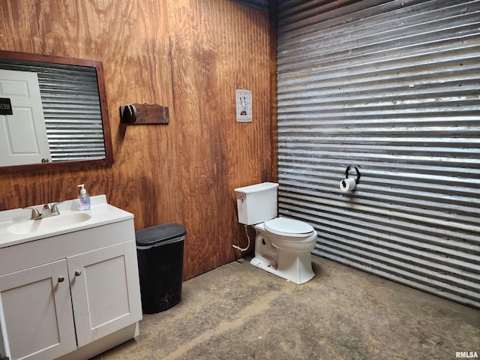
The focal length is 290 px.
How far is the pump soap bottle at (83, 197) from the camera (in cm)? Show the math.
Endpoints: (83, 184), (85, 210)
Physical span ≈ 18.4 cm
Span in pixels = sqrt((85 - 83)^2 + (210 - 184)^2) = 26 px
Distance = focal length * physical span / span in pixels = 290 * 18.4 / 26 = 205.2 cm
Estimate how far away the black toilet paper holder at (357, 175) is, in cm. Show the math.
Endpoints: (355, 165), (355, 184)
Physical span ≈ 17.1 cm
Span in pixels = 184 - 165 = 19 px
Distance = focal length * physical span / span in pixels = 290 * 17.1 / 19 = 261.0 cm
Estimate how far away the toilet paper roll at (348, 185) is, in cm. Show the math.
Endpoints: (339, 185), (356, 185)
Physical span ≈ 15.8 cm
Span in pixels = 356 - 339 = 17 px
Distance = focal length * physical span / span in pixels = 290 * 15.8 / 17 = 269.5 cm
